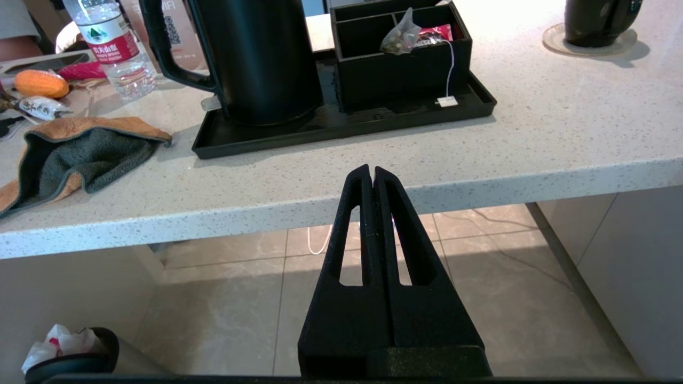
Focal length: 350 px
Query: Please tell me whether the matte black kettle seen at column 261, row 58 or the black cup seen at column 600, row 18 is farther from the camera.
A) the black cup B) the matte black kettle
Result: A
Query: What's the spatial distance between the black cup seen at column 600, row 18 and the surface at column 206, row 337?
A) 121.2 cm B) 63.0 cm
Result: A
Query: Give me the depth of the cloth seen at column 80, row 154.
A) 81.6 cm B) 39.8 cm C) 19.4 cm D) 167.6 cm
Result: B
Query: please estimate depth for the surface at column 313, row 181
A) 161.8 cm B) 76.6 cm C) 36.3 cm
Result: C
